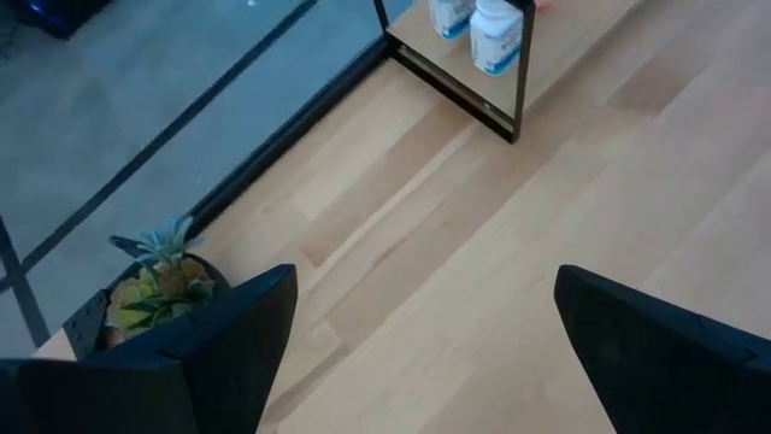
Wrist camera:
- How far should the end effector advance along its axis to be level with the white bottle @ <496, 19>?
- about 29.0 centimetres
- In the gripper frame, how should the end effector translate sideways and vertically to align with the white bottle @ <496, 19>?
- right: 8.5 centimetres, then up: 10.6 centimetres
